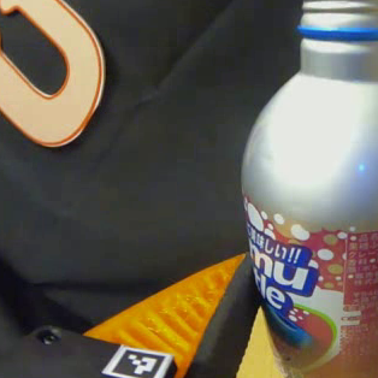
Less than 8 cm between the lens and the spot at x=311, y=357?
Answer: No
